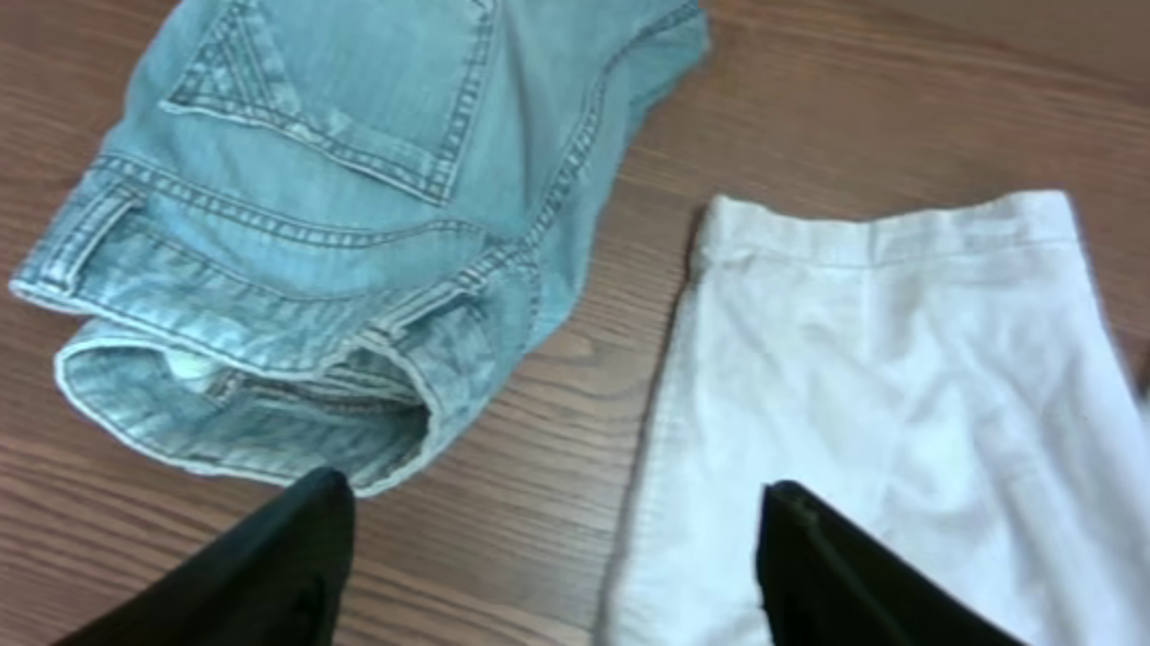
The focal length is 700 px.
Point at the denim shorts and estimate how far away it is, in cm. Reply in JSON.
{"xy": [313, 246], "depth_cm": 30.0}
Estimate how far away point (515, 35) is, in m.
0.324
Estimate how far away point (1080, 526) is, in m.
0.331
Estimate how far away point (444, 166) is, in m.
0.318
